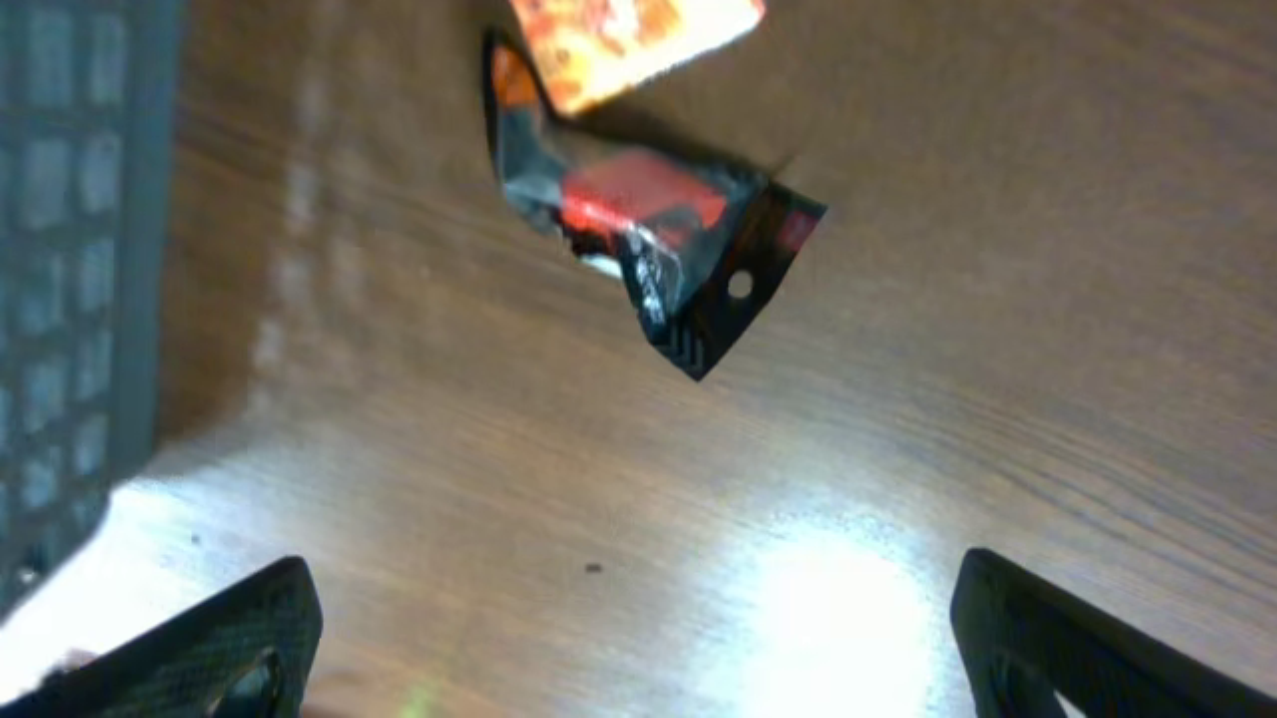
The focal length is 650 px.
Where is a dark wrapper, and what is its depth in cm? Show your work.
Position in the image: (689, 228)
Opposite edges: (492, 151), (770, 299)
Size in pixels = √((770 − 492)² + (299 − 151)²) = 315 px
Physical size ≈ 11.1 cm
Distance from the camera = focal length × physical size / size in pixels = 650 × 11.1 / 315 = 22.9 cm
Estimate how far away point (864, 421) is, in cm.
28.3
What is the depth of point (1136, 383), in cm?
27.0
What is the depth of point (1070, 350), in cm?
26.7
